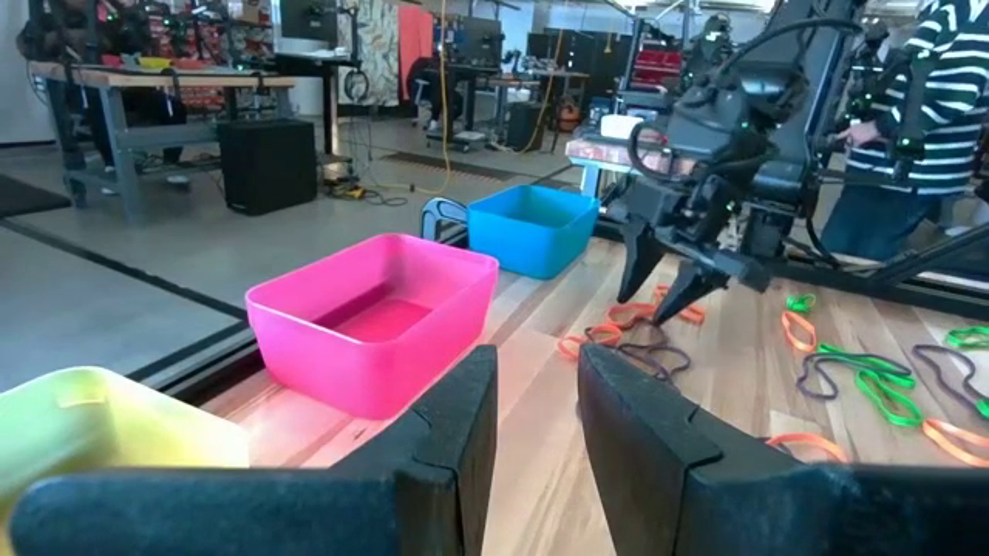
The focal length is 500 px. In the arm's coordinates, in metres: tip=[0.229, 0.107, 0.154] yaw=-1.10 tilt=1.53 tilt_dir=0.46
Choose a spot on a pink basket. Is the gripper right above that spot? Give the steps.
Pink basket: pixel (365, 322)
Where the gripper would land: below the picture
Error right in the picture ≈ -0.119 m
Error up in the picture ≈ 0.314 m
Picture right, in the arm's axes = (cos(yaw), sin(yaw)) = (cos(-1.10), sin(-1.10)) = (0.454, -0.891)
Picture up, in the arm's axes = (-sin(yaw), cos(yaw)) = (0.891, 0.454)
Move = error right · picture right + error up · picture up = -0.119 · (0.454, -0.891) + 0.314 · (0.891, 0.454) = (0.226, 0.249) m
Goal = tip + move = (0.229, 0.107) + (0.226, 0.249) = (0.455, 0.356) m
Distance to move = √(0.226² + 0.249²) = 0.336 m
Lined up (within 0.02 m)? 0.336 ≥ 0.02, so no
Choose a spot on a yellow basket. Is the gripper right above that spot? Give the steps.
Yellow basket: pixel (87, 422)
Where the gripper would land: below the picture
Error right in the picture ≈ -0.210 m
Error up in the picture ≈ 0.112 m
Picture right, in the arm's axes = (cos(yaw), sin(yaw)) = (cos(-1.10), sin(-1.10)) = (0.454, -0.891)
Picture up, in the arm's axes = (-sin(yaw), cos(yaw)) = (0.891, 0.454)
Move = error right · picture right + error up · picture up = -0.210 · (0.454, -0.891) + 0.112 · (0.891, 0.454) = (0.004, 0.238) m
Goal = tip + move = (0.229, 0.107) + (0.004, 0.238) = (0.233, 0.345) m
Distance to move = √(0.004² + 0.238²) = 0.238 m
Lined up (within 0.02 m)? 0.238 ≥ 0.02, so no
